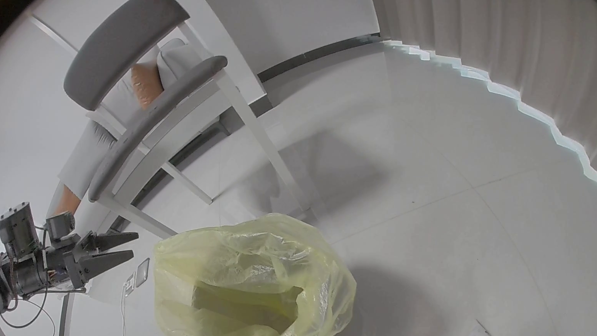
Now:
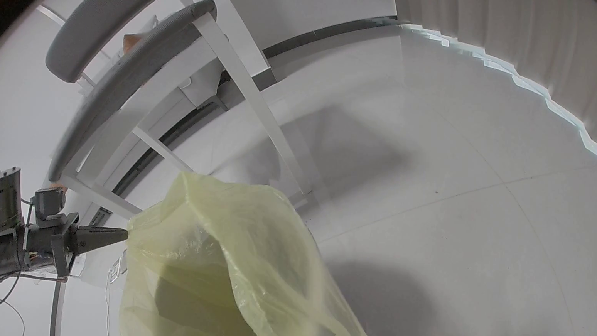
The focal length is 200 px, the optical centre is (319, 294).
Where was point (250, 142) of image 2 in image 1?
[254, 165]
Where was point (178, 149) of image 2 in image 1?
[187, 170]
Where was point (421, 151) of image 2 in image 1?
[400, 167]
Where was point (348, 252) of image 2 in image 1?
[342, 257]
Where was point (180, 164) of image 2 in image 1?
[190, 185]
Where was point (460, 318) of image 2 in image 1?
[437, 303]
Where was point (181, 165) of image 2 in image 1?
[191, 185]
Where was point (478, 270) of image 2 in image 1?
[450, 263]
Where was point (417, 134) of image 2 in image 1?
[397, 152]
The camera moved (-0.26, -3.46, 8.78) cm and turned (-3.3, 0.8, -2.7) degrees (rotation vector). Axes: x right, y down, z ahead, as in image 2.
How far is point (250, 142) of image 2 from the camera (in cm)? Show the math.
Same point in image 1: (254, 165)
Lens distortion: too large to triangulate
Estimated depth: about 60.7 cm
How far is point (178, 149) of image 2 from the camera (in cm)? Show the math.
Same point in image 1: (187, 170)
Lens distortion: too large to triangulate
Estimated depth: about 83.9 cm
